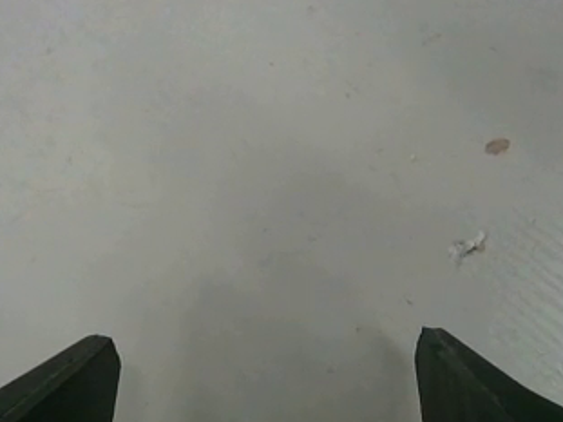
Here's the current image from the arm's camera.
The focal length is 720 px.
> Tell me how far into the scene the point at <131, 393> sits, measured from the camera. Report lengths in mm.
The camera is 185 mm from the point at <131, 393>.
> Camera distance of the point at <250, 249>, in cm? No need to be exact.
About 19 cm.
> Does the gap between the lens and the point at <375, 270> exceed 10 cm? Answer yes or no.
yes
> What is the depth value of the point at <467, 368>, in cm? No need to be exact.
I'd estimate 12 cm.
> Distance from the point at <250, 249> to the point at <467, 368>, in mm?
~83 mm
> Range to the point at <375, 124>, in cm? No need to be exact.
About 19 cm from the camera.
